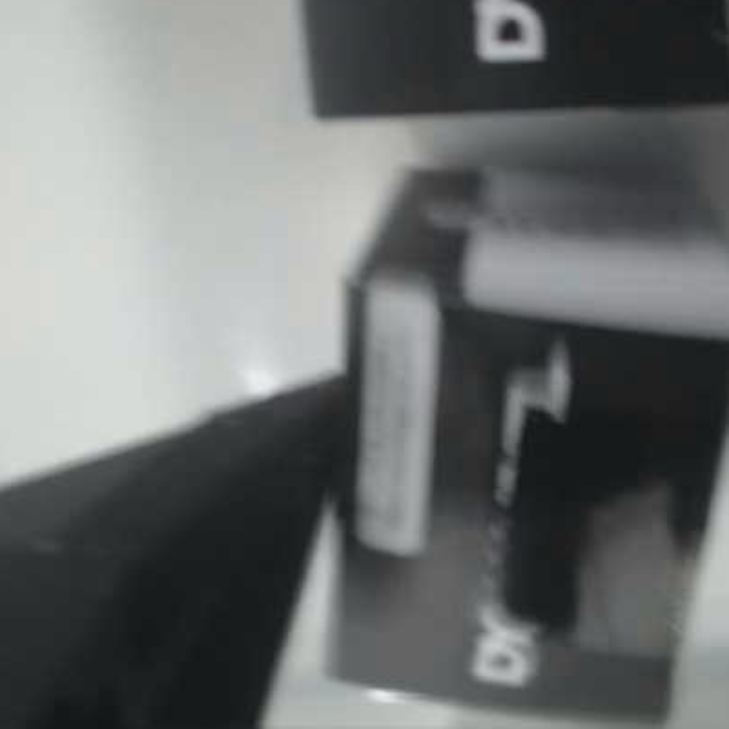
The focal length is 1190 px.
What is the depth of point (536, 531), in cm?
14.4
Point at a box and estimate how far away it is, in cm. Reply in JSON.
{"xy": [438, 13], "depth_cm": 12.6}
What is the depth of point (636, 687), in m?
0.152
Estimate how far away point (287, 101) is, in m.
0.183
